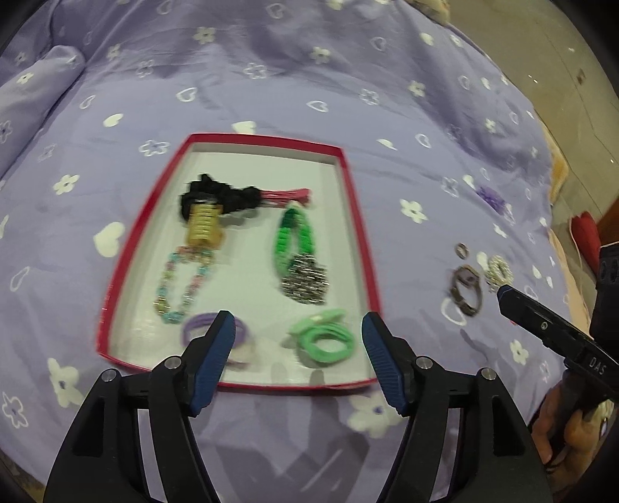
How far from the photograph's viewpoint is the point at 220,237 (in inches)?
8.53

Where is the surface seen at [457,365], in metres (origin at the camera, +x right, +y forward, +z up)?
(0.154, 0.175, -0.107)

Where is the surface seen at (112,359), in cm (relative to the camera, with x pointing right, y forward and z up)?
(-13.0, 11.6, -7.3)

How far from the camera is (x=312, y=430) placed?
12.0 centimetres

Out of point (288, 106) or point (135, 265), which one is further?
point (288, 106)

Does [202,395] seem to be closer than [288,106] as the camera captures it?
Yes

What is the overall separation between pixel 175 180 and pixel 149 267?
116 millimetres

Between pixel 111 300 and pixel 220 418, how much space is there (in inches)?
4.70

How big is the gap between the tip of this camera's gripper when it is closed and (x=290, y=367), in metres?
0.058

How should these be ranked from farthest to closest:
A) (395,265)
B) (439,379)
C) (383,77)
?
(383,77) > (395,265) > (439,379)

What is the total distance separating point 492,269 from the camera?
27.5 cm

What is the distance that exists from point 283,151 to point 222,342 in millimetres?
273

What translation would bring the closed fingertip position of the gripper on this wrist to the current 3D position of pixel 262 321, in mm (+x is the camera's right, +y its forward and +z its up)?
(-28, 50, -18)

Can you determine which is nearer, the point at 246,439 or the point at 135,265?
the point at 246,439

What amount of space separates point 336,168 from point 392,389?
291 millimetres

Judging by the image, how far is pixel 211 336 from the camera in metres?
0.089

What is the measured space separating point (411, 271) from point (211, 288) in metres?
0.202

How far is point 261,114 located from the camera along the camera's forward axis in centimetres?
34.3

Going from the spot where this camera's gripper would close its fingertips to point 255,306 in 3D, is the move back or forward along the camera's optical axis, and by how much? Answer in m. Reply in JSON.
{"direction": "forward", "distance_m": 0.057}

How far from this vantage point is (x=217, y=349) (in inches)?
3.40

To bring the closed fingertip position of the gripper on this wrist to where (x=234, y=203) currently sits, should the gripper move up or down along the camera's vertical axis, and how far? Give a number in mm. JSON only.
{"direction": "up", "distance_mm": 83}

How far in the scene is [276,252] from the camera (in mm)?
210

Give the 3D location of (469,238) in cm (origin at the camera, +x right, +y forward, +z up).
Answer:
(26.9, 30.4, 2.5)

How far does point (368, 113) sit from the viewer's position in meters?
0.399

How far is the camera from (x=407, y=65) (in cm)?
38.0

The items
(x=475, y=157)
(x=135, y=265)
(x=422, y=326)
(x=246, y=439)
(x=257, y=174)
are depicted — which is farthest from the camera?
(x=475, y=157)

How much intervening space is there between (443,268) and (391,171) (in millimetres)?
169
